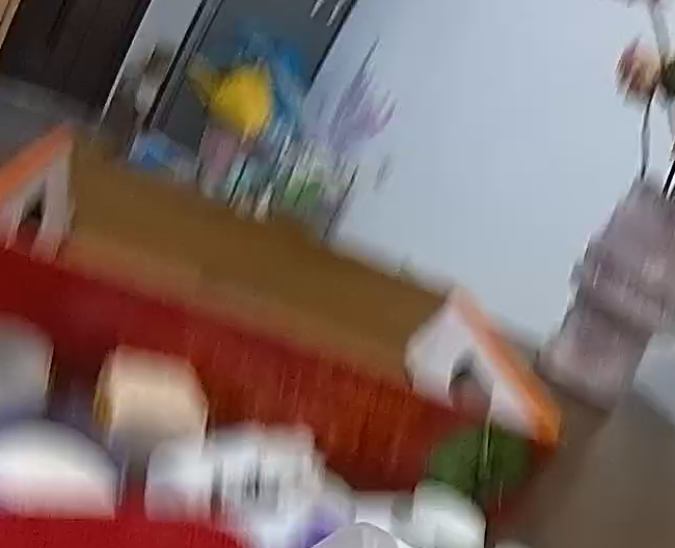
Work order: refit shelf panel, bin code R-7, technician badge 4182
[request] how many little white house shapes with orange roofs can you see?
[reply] Two.
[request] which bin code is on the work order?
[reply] The bin code is R-7.
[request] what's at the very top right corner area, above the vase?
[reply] It's a pinkish flower on a thin stem.
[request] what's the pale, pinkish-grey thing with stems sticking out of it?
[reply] It looks like a vase holding flowers.
[request] What depth would a depth sensor at the camera report for the spot @ (225, 322) in millimeters? Number only.
[reply] 349
